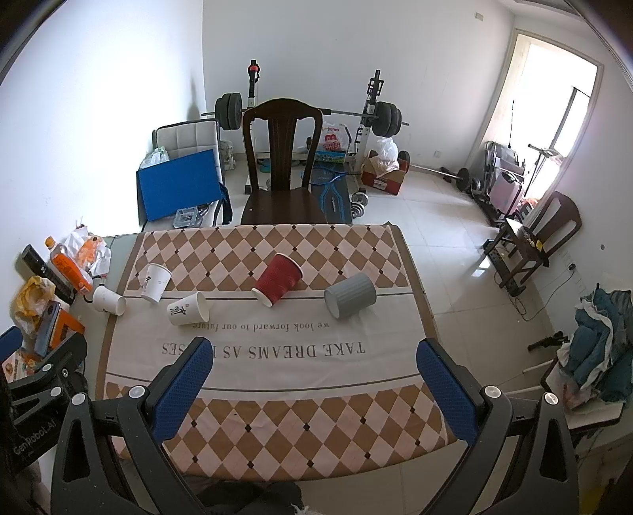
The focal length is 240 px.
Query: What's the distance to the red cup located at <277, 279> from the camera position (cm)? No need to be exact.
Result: about 54 centimetres
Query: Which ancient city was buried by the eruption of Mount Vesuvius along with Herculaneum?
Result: Pompeii
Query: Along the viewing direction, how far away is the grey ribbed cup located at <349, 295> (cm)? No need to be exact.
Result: about 53 centimetres
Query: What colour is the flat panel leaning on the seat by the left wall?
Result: Blue
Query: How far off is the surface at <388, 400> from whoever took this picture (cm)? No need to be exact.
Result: about 46 centimetres
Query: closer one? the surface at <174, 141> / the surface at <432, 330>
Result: the surface at <432, 330>
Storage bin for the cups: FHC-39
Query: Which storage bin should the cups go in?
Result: FHC-39
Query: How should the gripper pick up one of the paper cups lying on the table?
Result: Close the jaws gently around its sides so the thin wall doesn't get crushed.
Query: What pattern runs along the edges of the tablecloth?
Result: Brown and cream diamonds
